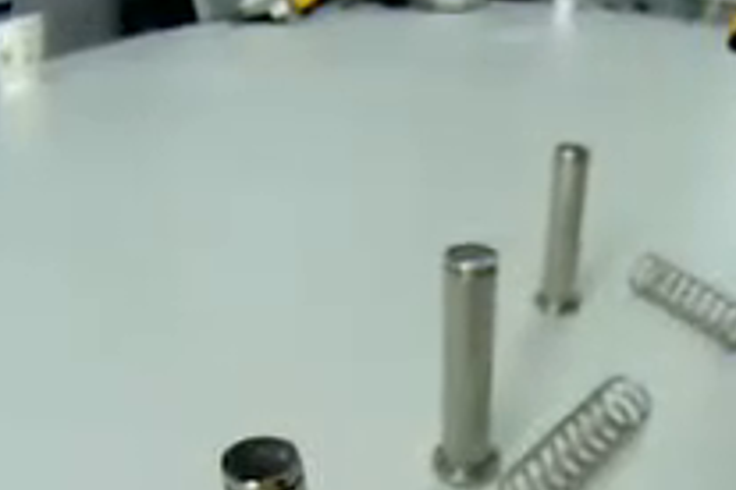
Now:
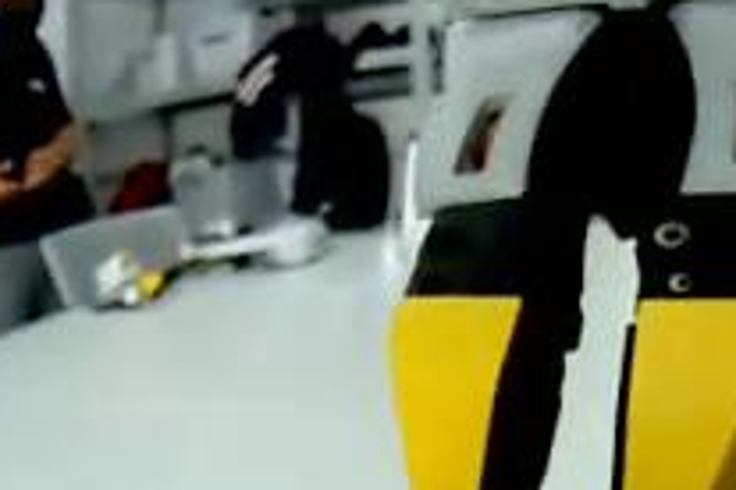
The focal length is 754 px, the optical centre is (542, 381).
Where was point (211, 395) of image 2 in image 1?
[396, 83]
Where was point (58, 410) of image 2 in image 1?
[211, 83]
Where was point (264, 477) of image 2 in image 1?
[486, 145]
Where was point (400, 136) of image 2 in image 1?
out of view
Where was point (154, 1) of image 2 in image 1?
out of view
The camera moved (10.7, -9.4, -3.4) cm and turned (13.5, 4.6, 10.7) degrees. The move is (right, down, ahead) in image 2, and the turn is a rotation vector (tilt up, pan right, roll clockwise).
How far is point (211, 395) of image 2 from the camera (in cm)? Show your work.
Match in image 1: (396, 83)
Lens distortion: too large to triangulate
Depth by eye ~ 68.0 cm
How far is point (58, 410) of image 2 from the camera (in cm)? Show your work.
Match in image 1: (211, 83)
Lens distortion: too large to triangulate
Depth by eye ~ 66.2 cm
